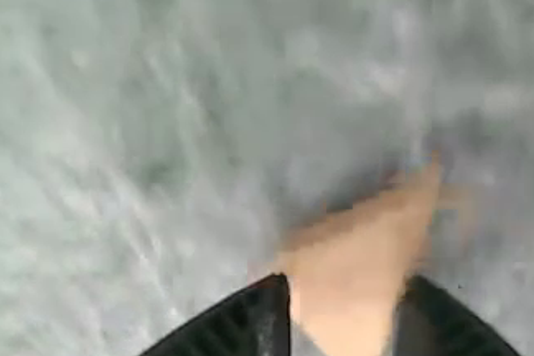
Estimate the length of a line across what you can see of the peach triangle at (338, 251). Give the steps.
Physical size ≈ 2.2 cm
Endpoints: (293, 232), (407, 280)
Apparent size = √((407 - 293)² + (280 - 232)²) = 124 px
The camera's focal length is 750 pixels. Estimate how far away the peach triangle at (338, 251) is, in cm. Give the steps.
Depth = focal length × physical size / apparent size = 750 × 2.2 / 124 = 13.3 cm
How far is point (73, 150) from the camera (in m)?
0.134
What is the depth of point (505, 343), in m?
0.109
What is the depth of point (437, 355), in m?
0.108
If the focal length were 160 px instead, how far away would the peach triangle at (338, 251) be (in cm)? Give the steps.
Depth = focal length × physical size / apparent size = 160 × 2.2 / 124 = 2.8 cm
